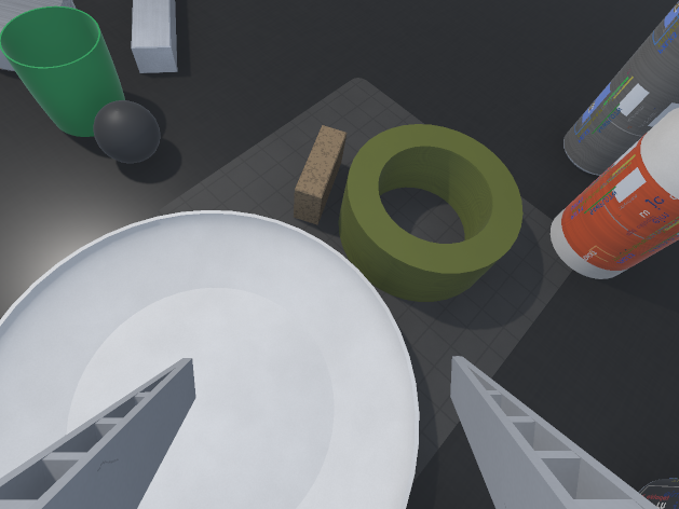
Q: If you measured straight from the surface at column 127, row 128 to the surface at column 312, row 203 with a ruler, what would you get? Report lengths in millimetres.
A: 132
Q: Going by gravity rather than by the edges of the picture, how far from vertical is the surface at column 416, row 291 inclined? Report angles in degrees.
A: 0
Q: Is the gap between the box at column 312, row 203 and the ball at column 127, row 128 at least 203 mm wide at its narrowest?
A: no
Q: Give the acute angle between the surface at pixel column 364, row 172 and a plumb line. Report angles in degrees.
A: 90
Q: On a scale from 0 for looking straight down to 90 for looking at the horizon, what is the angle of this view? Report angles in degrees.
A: 28
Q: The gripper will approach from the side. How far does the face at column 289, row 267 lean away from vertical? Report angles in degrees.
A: 65
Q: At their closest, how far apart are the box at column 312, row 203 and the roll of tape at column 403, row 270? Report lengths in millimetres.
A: 12
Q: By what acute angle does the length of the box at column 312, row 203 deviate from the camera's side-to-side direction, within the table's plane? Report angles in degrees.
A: 74
